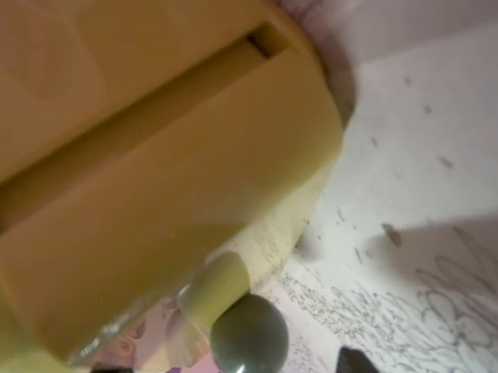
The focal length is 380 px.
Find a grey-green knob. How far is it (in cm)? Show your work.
Pixel: (250, 334)
Opposite edges: (220, 371), (281, 315)
Apparent span = sqrt((281 - 220)^2 + (371 - 315)^2) = 83 px
Real span ≈ 2.8 cm
Distance from the camera = focal length * real span / apparent span = 380 * 2.8 / 83 = 12.8 cm
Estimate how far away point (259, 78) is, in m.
0.068
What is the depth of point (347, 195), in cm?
9.8
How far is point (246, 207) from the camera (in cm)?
6.6
